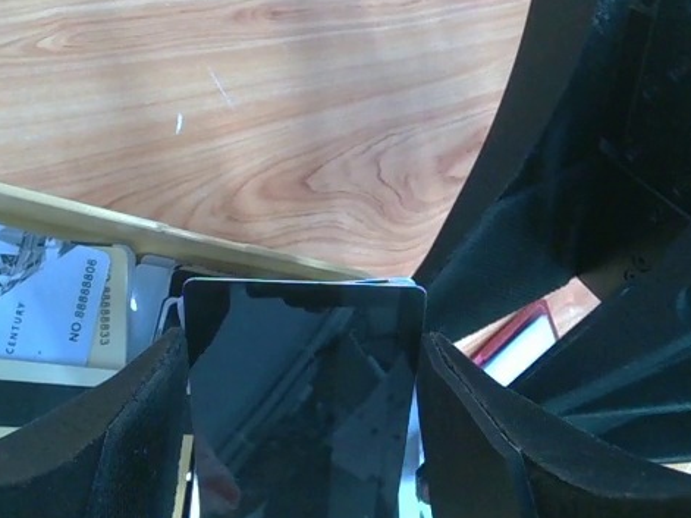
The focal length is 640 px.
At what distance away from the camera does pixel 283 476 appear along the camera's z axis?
0.493 ft

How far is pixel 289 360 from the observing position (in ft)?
0.466

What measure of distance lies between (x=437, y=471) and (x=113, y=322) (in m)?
0.111

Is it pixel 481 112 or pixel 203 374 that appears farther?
pixel 481 112

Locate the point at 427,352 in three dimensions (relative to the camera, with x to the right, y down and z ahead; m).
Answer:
(0.017, 0.020, 0.135)

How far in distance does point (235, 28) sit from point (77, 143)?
7.7cm

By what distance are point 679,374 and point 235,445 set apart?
0.103 m

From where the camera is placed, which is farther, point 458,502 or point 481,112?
point 481,112

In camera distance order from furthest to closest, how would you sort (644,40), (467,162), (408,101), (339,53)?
(467,162)
(408,101)
(339,53)
(644,40)

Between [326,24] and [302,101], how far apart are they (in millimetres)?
37

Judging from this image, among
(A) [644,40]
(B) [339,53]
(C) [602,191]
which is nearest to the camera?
(A) [644,40]

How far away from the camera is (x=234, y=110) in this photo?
0.236 metres

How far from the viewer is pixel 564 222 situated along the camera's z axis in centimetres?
17.5

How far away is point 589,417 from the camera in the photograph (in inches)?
5.62

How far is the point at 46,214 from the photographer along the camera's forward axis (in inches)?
6.47

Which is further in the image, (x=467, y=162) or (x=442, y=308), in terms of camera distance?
(x=467, y=162)

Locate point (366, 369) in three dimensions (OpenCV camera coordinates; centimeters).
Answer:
(0.4, 2.5, 14.5)

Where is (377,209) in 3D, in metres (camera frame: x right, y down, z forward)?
(0.014, -0.022, 0.280)

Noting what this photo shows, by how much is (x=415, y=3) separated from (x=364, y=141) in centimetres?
7.6

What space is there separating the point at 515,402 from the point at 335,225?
6.77 inches

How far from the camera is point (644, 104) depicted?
5.76 inches

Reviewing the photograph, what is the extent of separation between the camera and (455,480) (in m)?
0.110

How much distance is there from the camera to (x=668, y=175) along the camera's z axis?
0.486 ft
